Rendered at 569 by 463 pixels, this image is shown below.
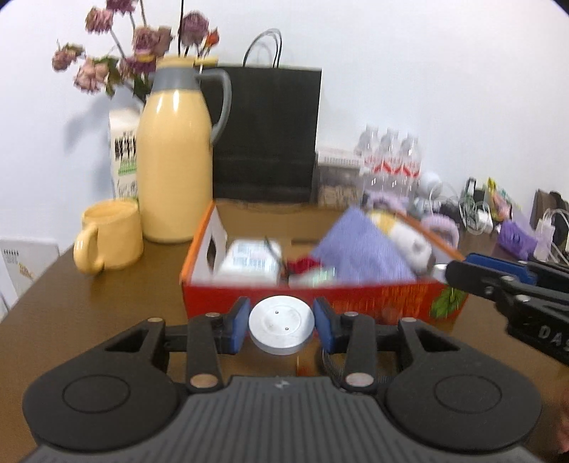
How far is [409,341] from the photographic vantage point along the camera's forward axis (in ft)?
0.26

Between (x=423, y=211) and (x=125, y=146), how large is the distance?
0.75 m

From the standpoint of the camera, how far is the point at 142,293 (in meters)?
0.29

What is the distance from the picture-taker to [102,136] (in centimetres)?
55.5

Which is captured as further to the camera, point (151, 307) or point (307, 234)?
point (307, 234)

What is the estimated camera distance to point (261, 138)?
0.52 metres

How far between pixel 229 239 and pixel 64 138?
2.066 feet

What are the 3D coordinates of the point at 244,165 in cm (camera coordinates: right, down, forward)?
(-7.9, -15.0, 53.2)

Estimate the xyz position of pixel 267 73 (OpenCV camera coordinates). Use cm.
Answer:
(-3.1, -33.1, 46.3)

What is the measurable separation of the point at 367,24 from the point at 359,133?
312mm

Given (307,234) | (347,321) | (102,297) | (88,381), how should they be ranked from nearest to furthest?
(88,381) → (347,321) → (102,297) → (307,234)

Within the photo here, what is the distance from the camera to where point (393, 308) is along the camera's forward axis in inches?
9.64

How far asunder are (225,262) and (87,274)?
0.22 m

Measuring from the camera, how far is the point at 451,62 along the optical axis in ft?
1.77

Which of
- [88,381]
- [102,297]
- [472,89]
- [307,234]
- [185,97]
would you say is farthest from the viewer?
[472,89]

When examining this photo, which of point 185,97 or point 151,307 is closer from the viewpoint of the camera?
point 151,307

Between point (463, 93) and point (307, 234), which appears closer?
point (307, 234)

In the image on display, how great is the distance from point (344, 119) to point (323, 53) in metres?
0.18

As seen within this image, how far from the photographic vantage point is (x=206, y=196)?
1.425 ft

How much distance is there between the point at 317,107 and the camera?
484 mm

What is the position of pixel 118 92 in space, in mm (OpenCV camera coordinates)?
(-426, -377, 515)

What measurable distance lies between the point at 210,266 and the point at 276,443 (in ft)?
0.87

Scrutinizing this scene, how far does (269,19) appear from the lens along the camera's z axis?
1.583ft
